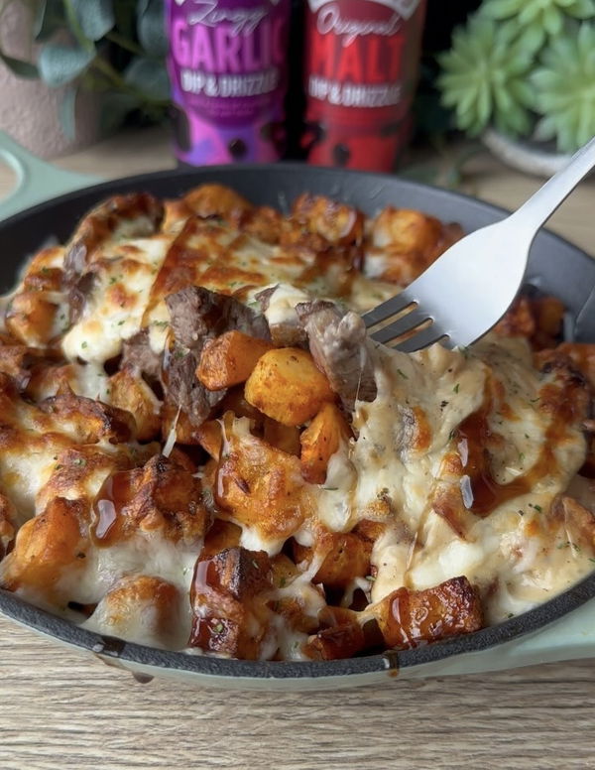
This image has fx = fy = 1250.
Can you tell me which is farther away, the steak piece at (191,338) or the succulent plant at (487,77)? Answer: The succulent plant.
How much distance lies between the crispy potato piece at (262,487) and the fork tine at (401,325), point to point? Round it. Don't use digits. Answer: Seven centimetres.
Distance from camera to the crispy potato piece at (262,487): does it exceed 47 centimetres? Answer: No.
Tell me how far into the scene the fork tine at (401,325) sits, measured from the camera. Round it. Don't use digits. Answer: Forty centimetres.
